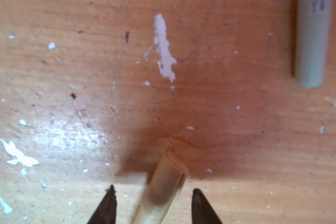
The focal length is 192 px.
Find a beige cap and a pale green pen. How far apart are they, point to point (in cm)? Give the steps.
Beige cap: pixel (157, 200), depth ~ 9.4 cm
Pale green pen: pixel (313, 4), depth ~ 7.4 cm
Difference across the image ~ 10.1 cm
Depth difference = 9.4 - 7.4 = 2.0 cm
Total distance = sqrt(difference across the image**2 + depth difference**2) = sqrt(10.1**2 + 2.0**2) = 10.3 cm
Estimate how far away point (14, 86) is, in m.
0.090
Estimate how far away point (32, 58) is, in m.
0.086
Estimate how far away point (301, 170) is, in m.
0.106
